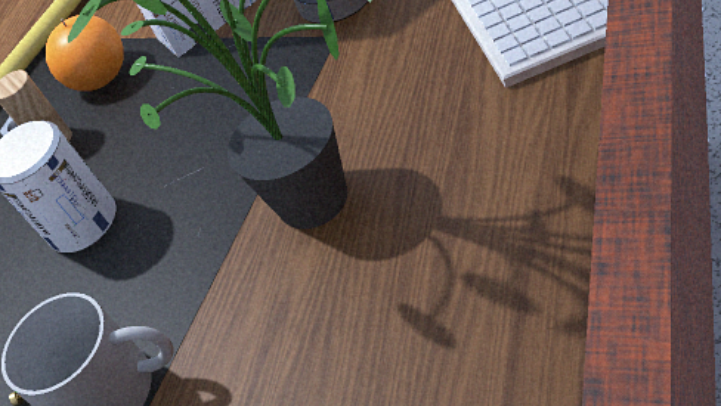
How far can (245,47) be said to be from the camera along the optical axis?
0.644m

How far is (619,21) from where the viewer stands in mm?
309

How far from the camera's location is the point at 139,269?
773 millimetres

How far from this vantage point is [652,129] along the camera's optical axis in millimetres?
275

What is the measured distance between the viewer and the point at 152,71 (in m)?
0.959

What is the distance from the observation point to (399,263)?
69.4 centimetres

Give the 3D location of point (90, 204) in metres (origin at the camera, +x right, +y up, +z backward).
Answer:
(-0.244, -0.001, -0.788)

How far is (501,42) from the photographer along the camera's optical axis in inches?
31.20

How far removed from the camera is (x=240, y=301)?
71.7 centimetres

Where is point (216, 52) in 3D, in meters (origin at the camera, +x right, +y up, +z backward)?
(-0.102, 0.107, -0.625)

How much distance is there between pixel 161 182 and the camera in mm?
838

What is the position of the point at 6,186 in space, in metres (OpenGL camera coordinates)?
(-0.302, 0.014, -0.738)
